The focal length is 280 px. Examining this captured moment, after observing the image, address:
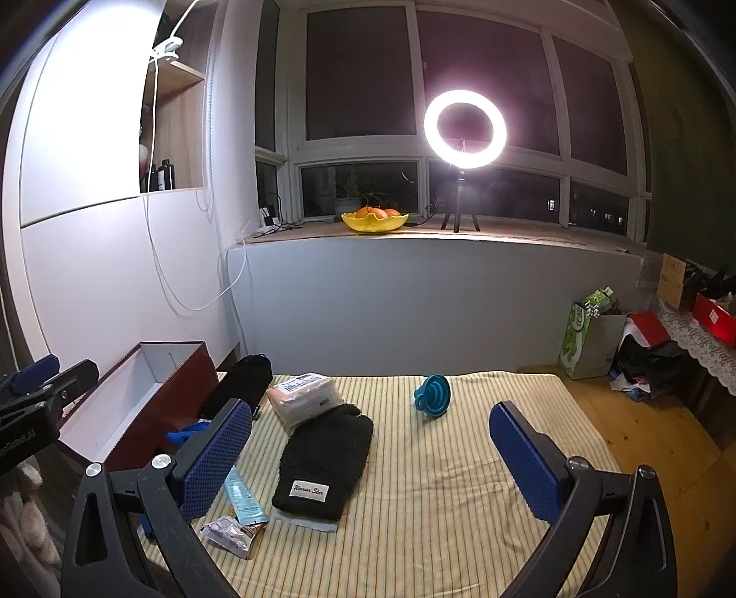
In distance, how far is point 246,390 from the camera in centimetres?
44.6

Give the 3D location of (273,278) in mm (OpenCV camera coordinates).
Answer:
(-291, -125, 816)

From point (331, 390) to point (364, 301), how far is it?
1.591 feet

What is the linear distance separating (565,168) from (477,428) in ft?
5.556

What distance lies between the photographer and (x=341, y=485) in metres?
0.279

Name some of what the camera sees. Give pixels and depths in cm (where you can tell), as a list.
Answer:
- black knitted hat (324, 464): 30.0 cm
- striped yellow mat (437, 483): 29.2 cm
- yellow fruit bowl (375, 221): 76.2 cm
- lit ring light (464, 129)
- teal collapsible funnel (432, 395): 40.6 cm

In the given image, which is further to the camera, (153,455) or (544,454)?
(153,455)

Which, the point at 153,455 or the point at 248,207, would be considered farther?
the point at 248,207

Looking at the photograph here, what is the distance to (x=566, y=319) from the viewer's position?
81.6 centimetres

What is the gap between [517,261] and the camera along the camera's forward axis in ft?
2.472

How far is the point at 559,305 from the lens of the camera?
31.45 inches

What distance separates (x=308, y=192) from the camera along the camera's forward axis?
1415 millimetres

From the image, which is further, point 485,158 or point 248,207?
point 248,207

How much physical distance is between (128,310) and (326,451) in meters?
0.482

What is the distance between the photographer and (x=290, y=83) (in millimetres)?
1106

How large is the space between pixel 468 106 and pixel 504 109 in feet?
2.720

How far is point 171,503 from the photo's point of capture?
45 mm

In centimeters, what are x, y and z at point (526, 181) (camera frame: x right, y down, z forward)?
(88.7, -79.3, 130.0)
